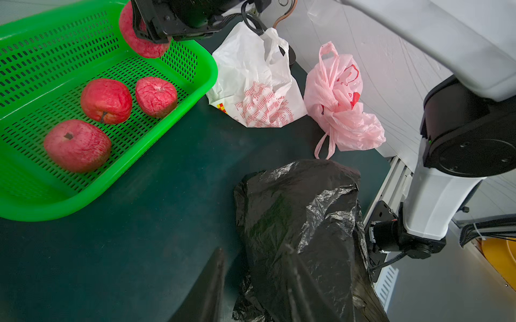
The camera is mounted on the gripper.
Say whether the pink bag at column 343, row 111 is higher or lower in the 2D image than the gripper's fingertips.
higher
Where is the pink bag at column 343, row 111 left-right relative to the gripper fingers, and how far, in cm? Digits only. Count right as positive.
19.0
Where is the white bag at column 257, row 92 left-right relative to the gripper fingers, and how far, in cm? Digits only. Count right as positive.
0.4
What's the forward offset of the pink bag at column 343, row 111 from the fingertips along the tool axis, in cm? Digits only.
32.7
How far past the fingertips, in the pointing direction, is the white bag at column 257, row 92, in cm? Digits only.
35.5
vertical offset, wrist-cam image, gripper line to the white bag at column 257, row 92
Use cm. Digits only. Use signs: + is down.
-2.6
